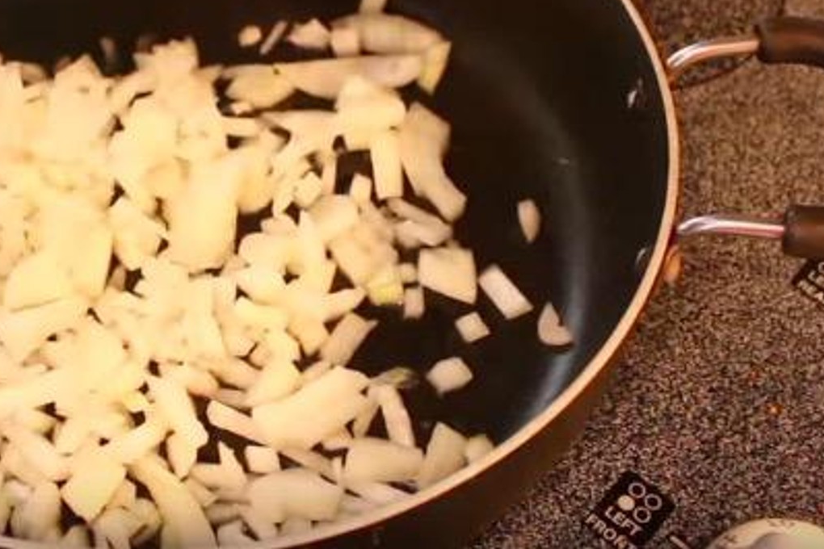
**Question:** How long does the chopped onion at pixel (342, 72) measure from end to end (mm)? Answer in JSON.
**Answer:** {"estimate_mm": 50}

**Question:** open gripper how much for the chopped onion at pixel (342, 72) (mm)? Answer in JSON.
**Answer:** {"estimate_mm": 10}

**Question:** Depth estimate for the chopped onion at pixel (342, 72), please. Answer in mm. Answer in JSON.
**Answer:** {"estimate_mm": 633}

